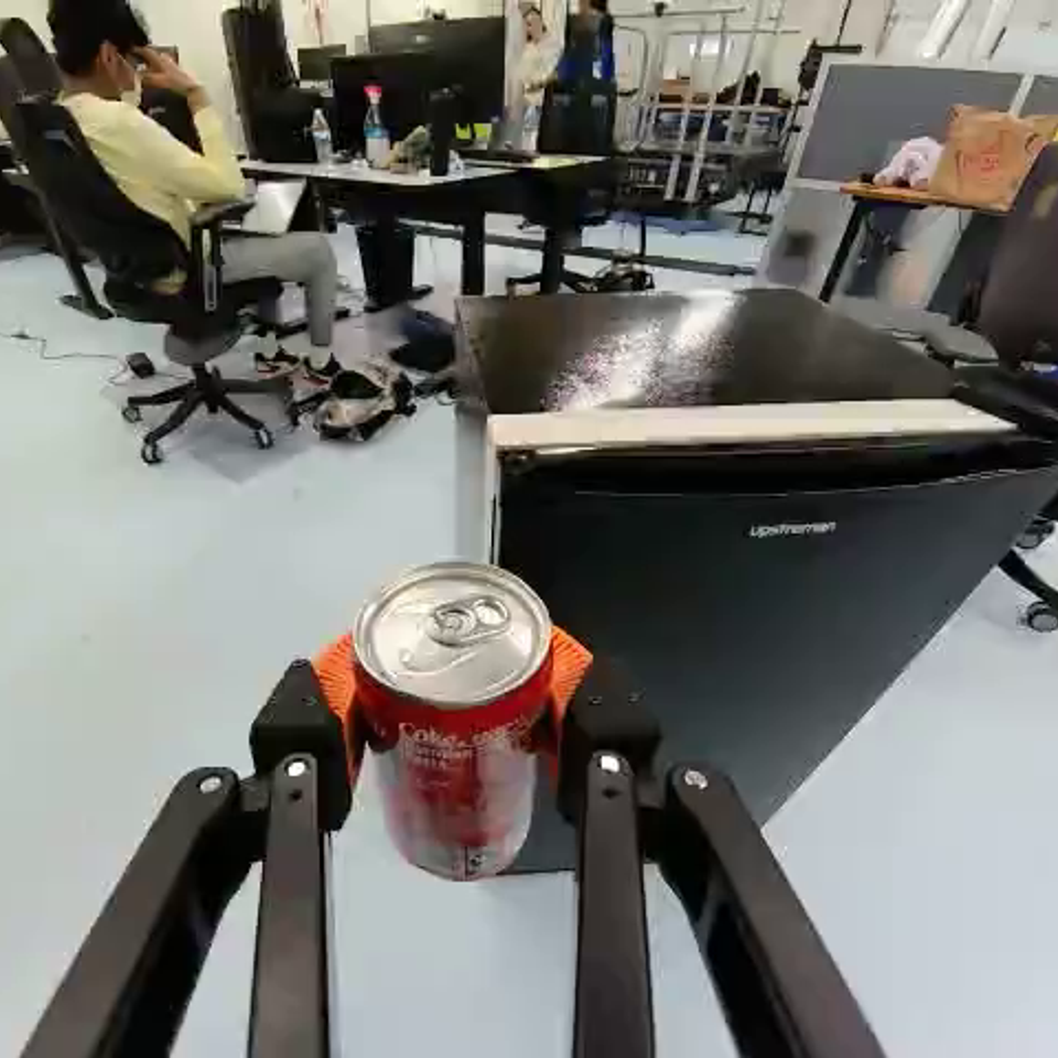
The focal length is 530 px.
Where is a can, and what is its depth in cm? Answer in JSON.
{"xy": [450, 640], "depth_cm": 14.2}
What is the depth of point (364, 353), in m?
2.78
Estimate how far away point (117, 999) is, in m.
0.08
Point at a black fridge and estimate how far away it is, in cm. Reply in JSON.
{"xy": [746, 490], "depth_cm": 40.3}
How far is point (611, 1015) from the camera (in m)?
0.08
